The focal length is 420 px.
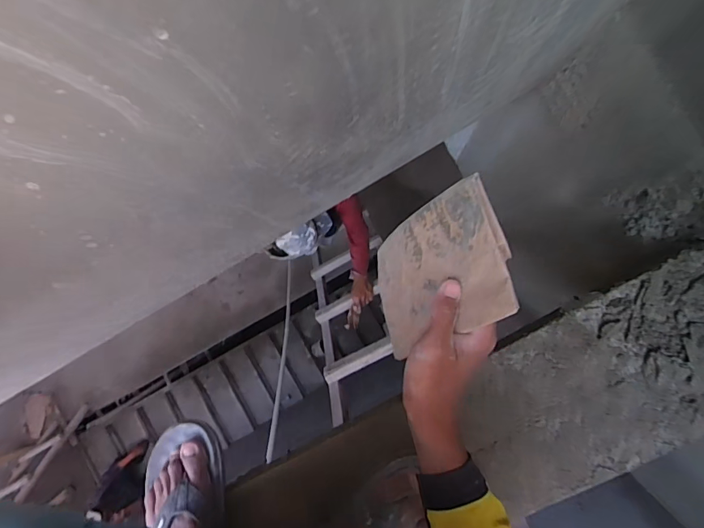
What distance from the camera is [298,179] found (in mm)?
355

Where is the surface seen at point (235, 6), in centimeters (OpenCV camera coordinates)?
(-3.8, -8.5, 13.9)

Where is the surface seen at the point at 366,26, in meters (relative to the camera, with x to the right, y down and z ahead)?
(0.006, -0.109, 0.194)

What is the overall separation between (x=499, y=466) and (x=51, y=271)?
20.91 inches

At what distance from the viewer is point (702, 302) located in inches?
18.74

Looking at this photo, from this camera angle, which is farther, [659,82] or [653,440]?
[653,440]

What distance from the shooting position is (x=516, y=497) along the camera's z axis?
0.53 m

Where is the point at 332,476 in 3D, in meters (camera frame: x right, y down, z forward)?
(-0.025, 0.259, 0.518)

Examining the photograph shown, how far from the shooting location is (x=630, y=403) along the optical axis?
1.635ft

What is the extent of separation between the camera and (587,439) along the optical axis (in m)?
0.51

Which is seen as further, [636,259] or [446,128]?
[636,259]

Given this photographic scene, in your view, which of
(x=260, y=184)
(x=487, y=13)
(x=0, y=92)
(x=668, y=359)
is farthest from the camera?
(x=668, y=359)

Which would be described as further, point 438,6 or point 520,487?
point 520,487

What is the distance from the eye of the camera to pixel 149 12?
0.12 meters

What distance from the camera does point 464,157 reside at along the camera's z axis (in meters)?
1.16

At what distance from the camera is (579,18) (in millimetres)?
349

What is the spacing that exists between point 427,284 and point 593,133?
1.100ft

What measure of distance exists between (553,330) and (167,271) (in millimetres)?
434

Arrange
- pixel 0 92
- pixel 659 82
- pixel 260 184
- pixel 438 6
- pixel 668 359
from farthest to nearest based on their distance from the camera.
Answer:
pixel 668 359, pixel 659 82, pixel 260 184, pixel 438 6, pixel 0 92

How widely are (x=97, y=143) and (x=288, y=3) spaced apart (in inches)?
3.59

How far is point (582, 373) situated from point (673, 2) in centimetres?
37.2

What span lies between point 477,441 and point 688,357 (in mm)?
258

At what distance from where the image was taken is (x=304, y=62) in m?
0.19
